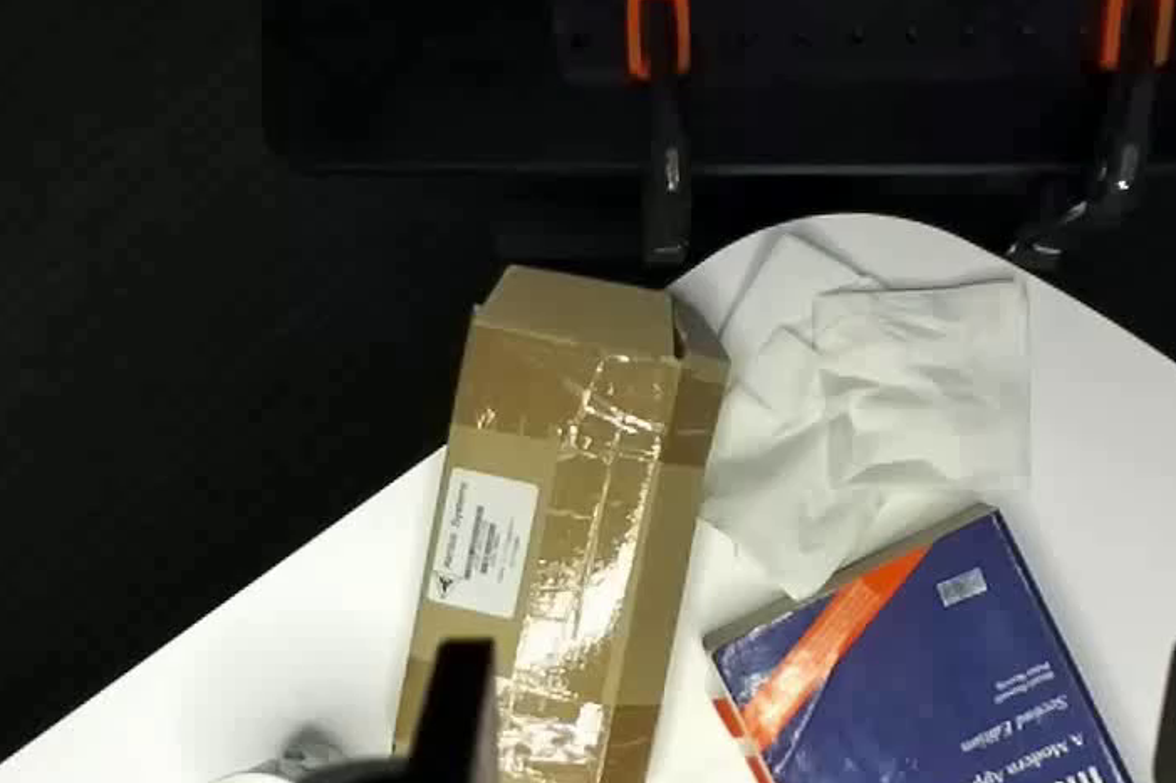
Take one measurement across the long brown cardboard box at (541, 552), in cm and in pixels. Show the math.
Real size ≈ 14.6 cm
Edges: (430, 530), (683, 580)
Size in pixels = √((683 - 430)² + (580 - 530)²) = 258 px
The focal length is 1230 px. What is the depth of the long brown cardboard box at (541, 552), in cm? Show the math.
Distance from the camera = focal length × real size / size in pixels = 1230 × 14.6 / 258 = 69.6 cm
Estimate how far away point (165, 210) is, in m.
1.47
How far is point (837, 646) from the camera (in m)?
0.70
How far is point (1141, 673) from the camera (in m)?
0.74
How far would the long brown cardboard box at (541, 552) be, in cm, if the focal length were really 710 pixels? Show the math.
Distance from the camera = focal length × real size / size in pixels = 710 × 14.6 / 258 = 40.2 cm
